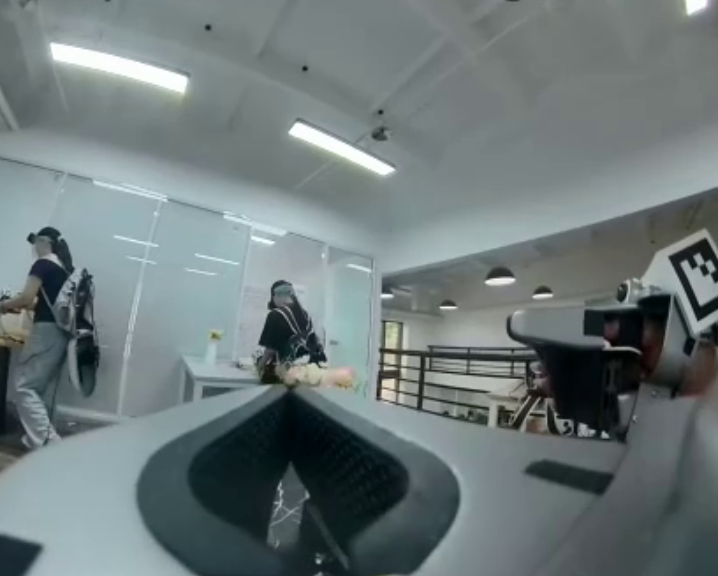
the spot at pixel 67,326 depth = 104.5 cm
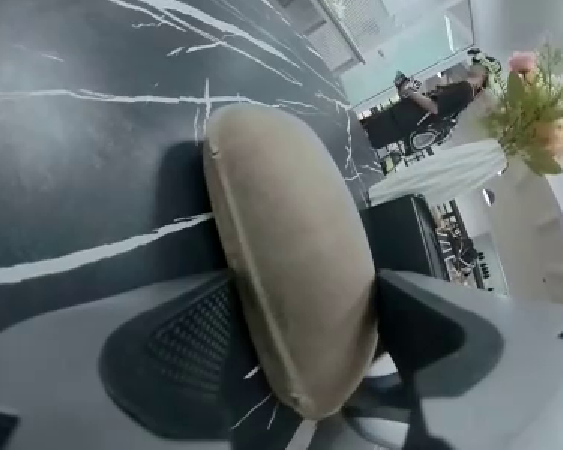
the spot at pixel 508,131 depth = 21.8 cm
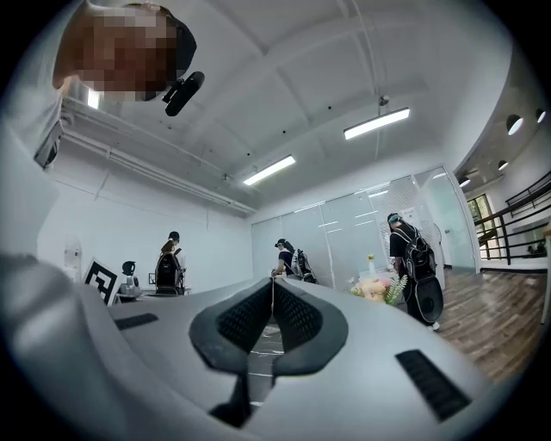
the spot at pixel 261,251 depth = 370.1 cm
